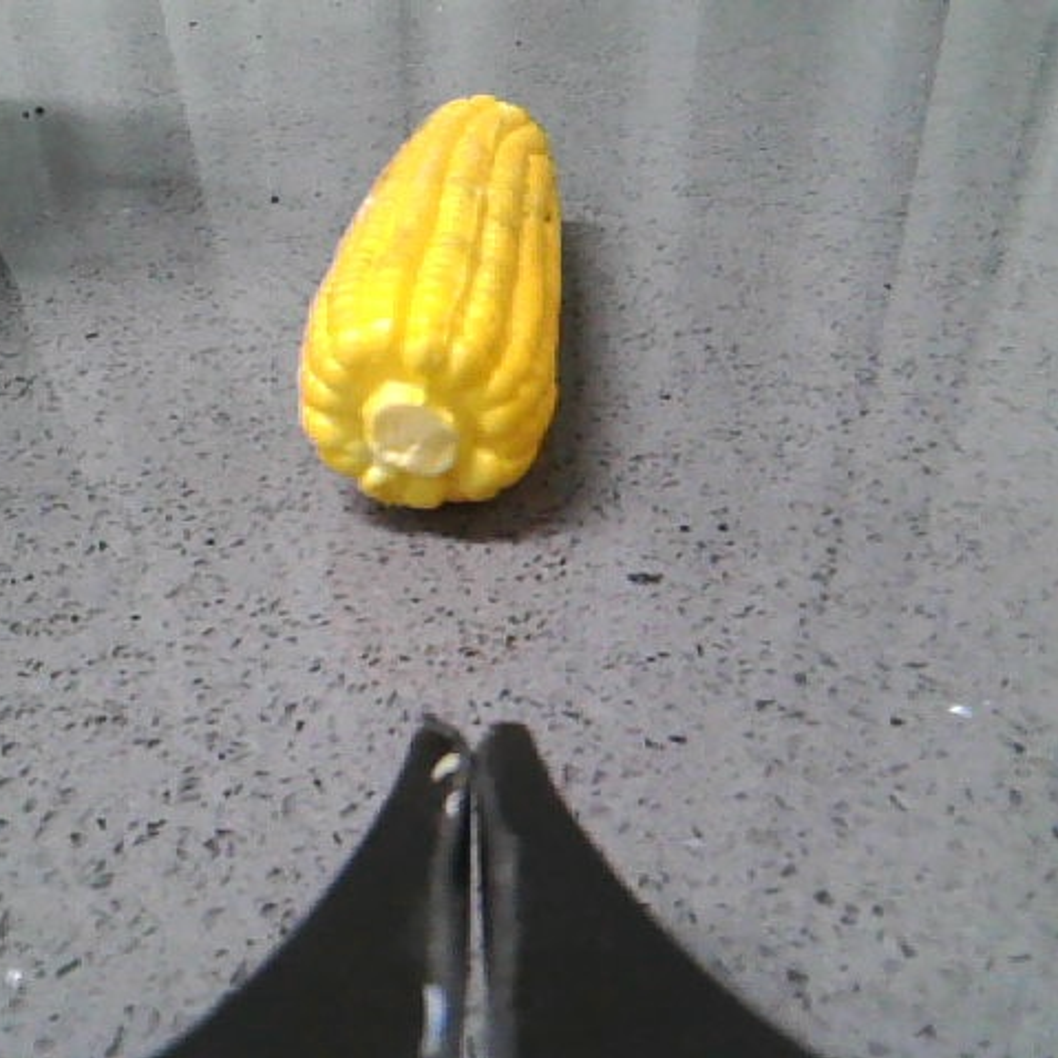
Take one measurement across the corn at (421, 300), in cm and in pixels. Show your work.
True size ~ 5.0 cm
Edge pixels: (317, 296), (558, 306)
Apparent size = sqrt((558 - 317)**2 + (306 - 296)**2) = 241 px
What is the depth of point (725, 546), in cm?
21.2
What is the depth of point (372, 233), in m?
0.222
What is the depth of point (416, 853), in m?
0.088
